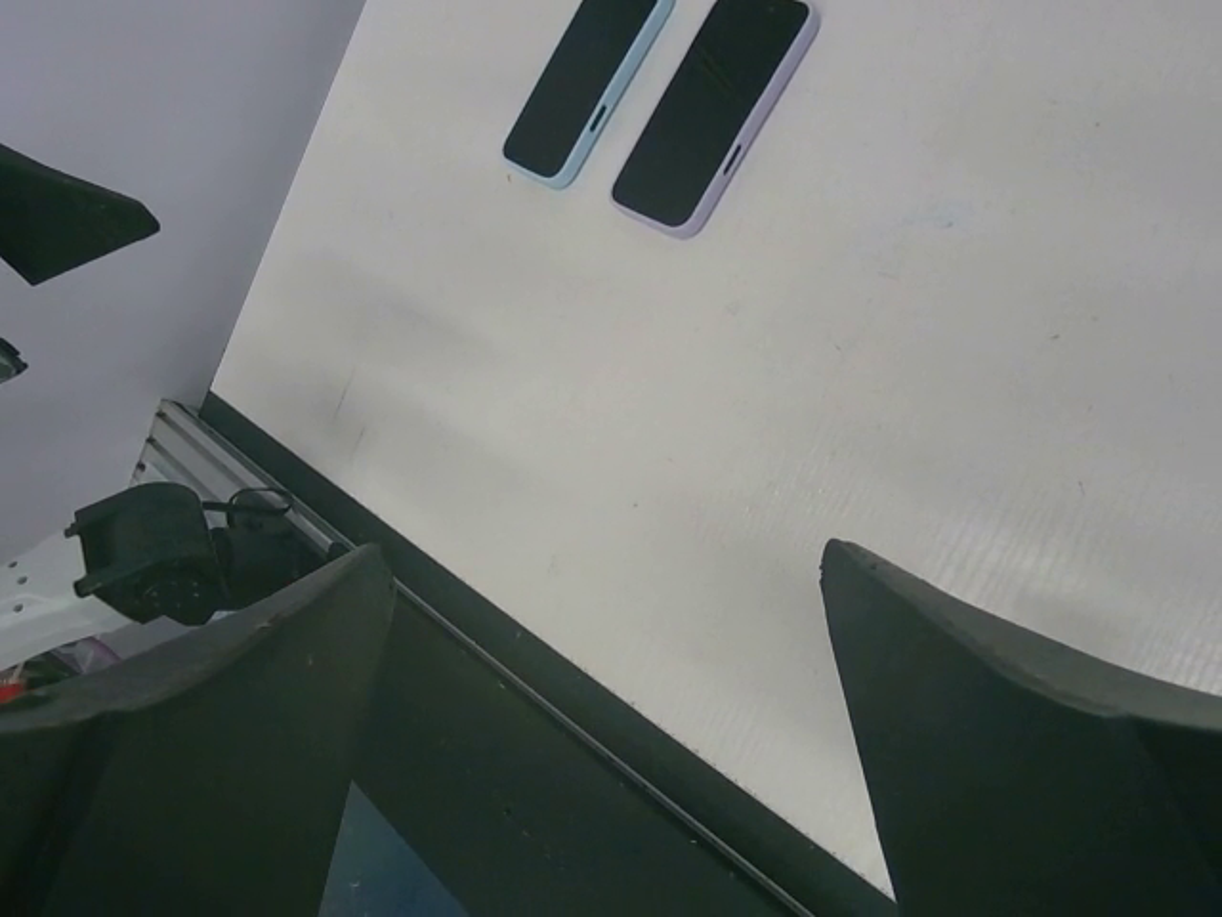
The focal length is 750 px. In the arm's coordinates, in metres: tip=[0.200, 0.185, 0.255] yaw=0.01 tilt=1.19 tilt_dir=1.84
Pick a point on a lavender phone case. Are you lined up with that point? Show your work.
Lavender phone case: pixel (684, 230)
Going straight down, the gripper lands at: (893, 606)
Offset right in the picture ≈ -0.099 m
Offset up in the picture ≈ 0.224 m
Picture right, in the arm's axes = (cos(yaw), sin(yaw)) = (cos(0.01), sin(0.01)) = (1.000, 0.010)
Picture up, in the arm's axes = (-sin(yaw), cos(yaw)) = (-0.010, 1.000)
Move = offset right · picture right + offset up · picture up = -0.099 · (1.000, 0.010) + 0.224 · (-0.010, 1.000) = (-0.101, 0.223) m
Target = tip + move = (0.200, 0.185) + (-0.101, 0.223) = (0.099, 0.408) m
Distance to move = √((-0.101)² + 0.223²) = 0.245 m
Lined up (within 0.02 m)? 0.245 ≥ 0.02, so no
